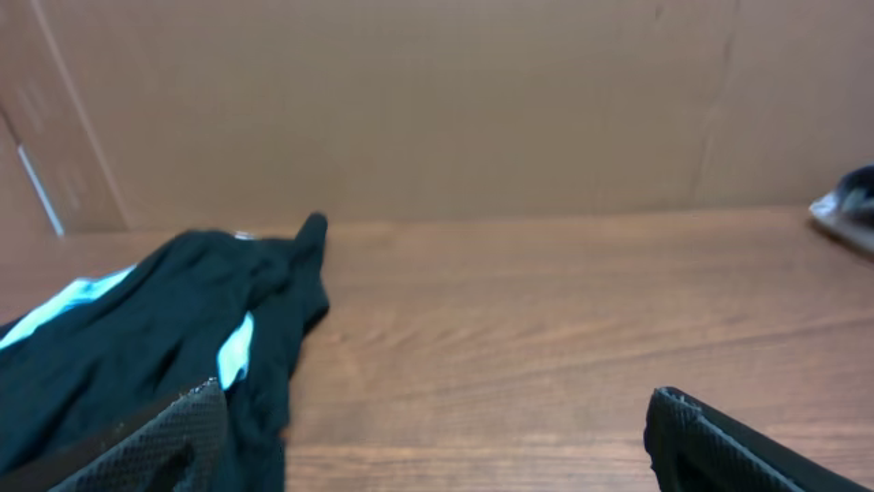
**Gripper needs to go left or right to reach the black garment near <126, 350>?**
left

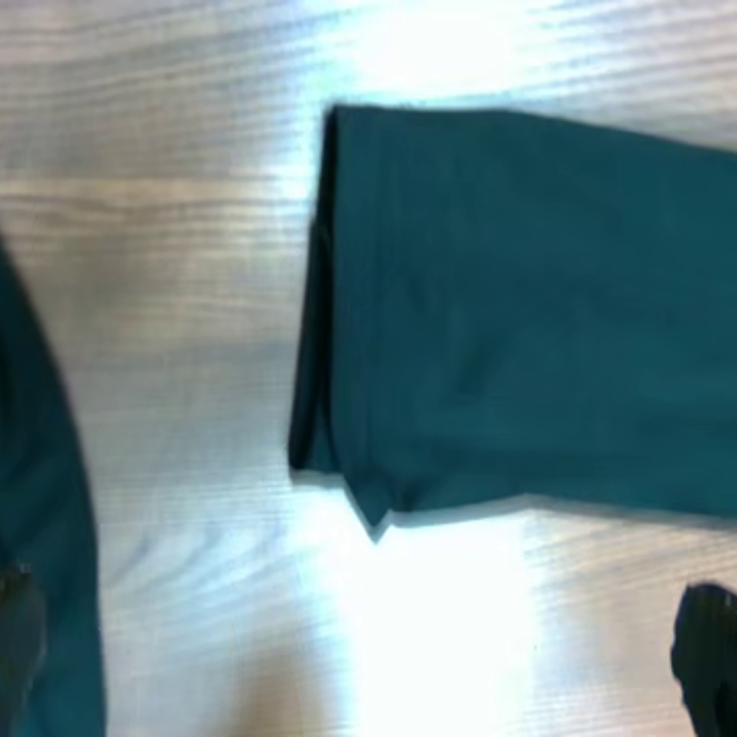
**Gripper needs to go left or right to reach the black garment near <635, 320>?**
right

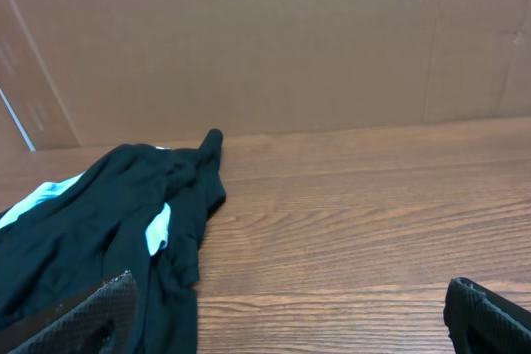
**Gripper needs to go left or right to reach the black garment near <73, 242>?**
left

